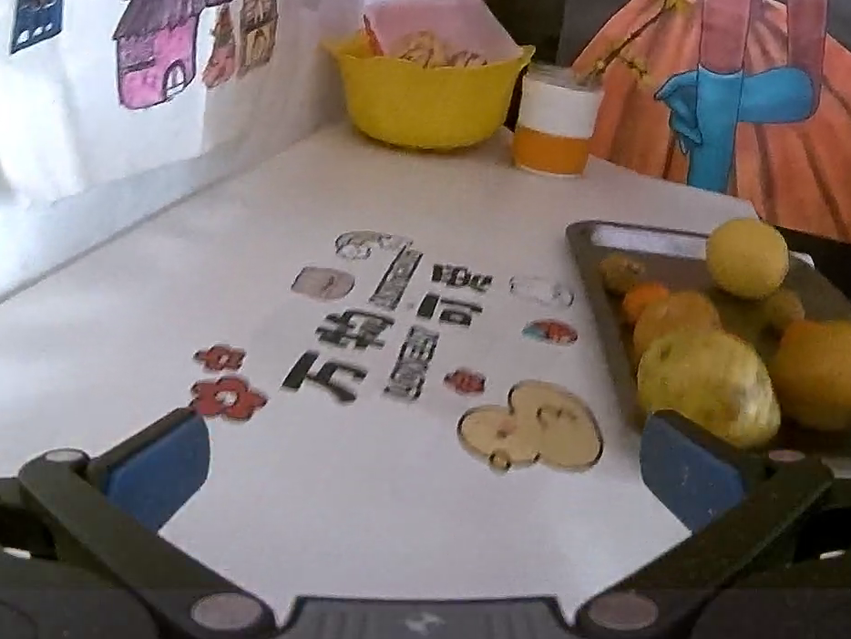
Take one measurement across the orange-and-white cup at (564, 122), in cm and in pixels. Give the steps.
Real size ≈ 7.7 cm
Endpoints: (518, 114), (594, 128)
Apparent size = √((594 - 518)² + (128 - 114)²) = 77 px
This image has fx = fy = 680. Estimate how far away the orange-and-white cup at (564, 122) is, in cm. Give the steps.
Depth = focal length × real size / apparent size = 680 × 7.7 / 77 = 68.0 cm
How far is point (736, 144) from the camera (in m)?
0.949
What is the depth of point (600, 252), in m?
0.485
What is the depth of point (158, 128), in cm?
38.6
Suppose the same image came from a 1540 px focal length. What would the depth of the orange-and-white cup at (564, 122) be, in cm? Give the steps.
Depth = focal length × real size / apparent size = 1540 × 7.7 / 77 = 154.0 cm
